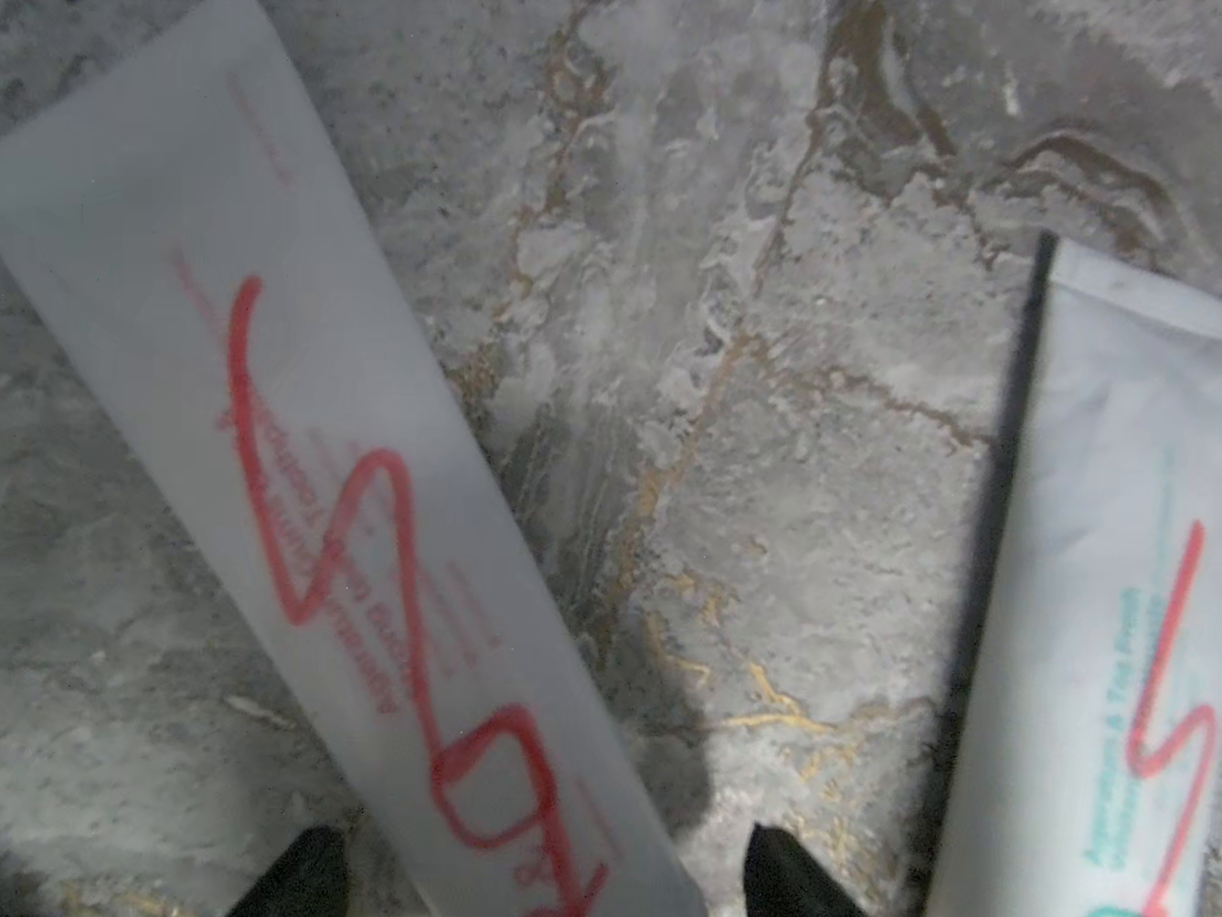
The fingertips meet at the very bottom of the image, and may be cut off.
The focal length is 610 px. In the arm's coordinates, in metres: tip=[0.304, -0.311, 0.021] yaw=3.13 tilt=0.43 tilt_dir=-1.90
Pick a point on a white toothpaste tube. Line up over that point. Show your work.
White toothpaste tube: pixel (331, 532)
Spot straight below the gripper: (554, 876)
Error right in the image ≈ -0.030 m
Error up in the image ≈ 0.051 m
Image right, in the arm's axes = (cos(yaw), sin(yaw)) = (cos(3.13), sin(3.13)) = (-1.000, 0.012)
Image up, in the arm's axes = (-sin(yaw), cos(yaw)) = (-0.012, -1.000)
Move = error right · image right + error up · image up = -0.030 · (-1.000, 0.012) + 0.051 · (-0.012, -1.000) = (0.029, -0.051) m
New position = tip + move = (0.304, -0.311) + (0.029, -0.051) = (0.333, -0.362) m
Length of the move = √(0.029² + (-0.051)²) = 0.059 m
Lined up before the move (within 0.02 m)? 0.059 ≥ 0.02, so no
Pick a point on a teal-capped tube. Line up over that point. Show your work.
Teal-capped tube: pixel (1108, 710)
Spot straight below the gripper: (554, 876)
Error right in the image ≈ 0.086 m
Error up in the image ≈ 0.023 m
Image right, in the arm's axes = (cos(yaw), sin(yaw)) = (cos(3.13), sin(3.13)) = (-1.000, 0.012)
Image up, in the arm's axes = (-sin(yaw), cos(yaw)) = (-0.012, -1.000)
Move = error right · image right + error up · image up = 0.086 · (-1.000, 0.012) + 0.023 · (-0.012, -1.000) = (-0.086, -0.022) m
New position = tip + move = (0.304, -0.311) + (-0.086, -0.022) = (0.218, -0.333) m
Length of the move = √((-0.086)² + (-0.022)²) = 0.089 m
Lined up before the move (within 0.02 m)? 0.089 ≥ 0.02, so no
